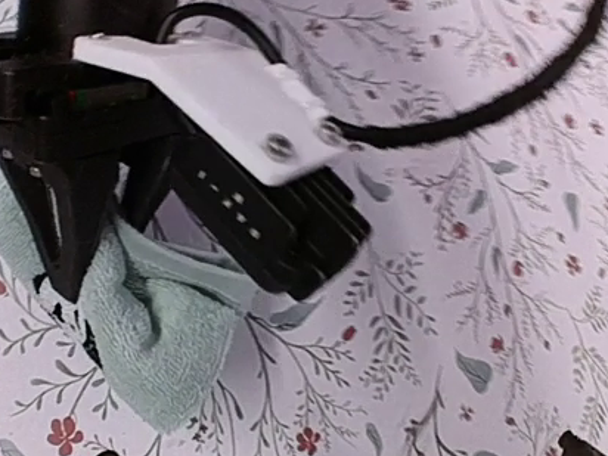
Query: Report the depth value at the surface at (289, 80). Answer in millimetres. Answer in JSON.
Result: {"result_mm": 143}
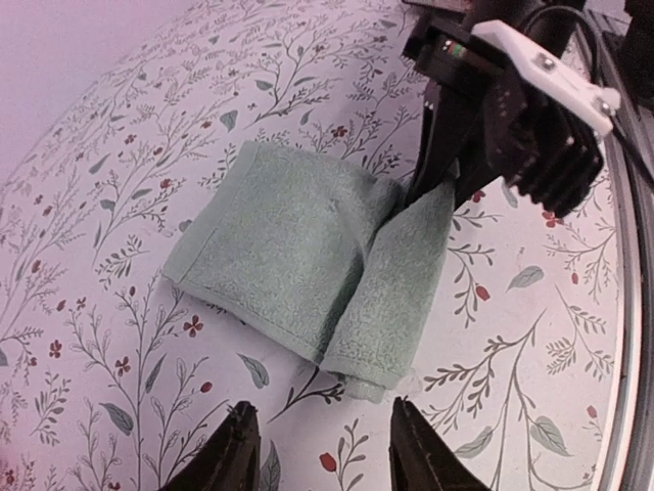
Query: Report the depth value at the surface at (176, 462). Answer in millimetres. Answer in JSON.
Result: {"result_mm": 166}
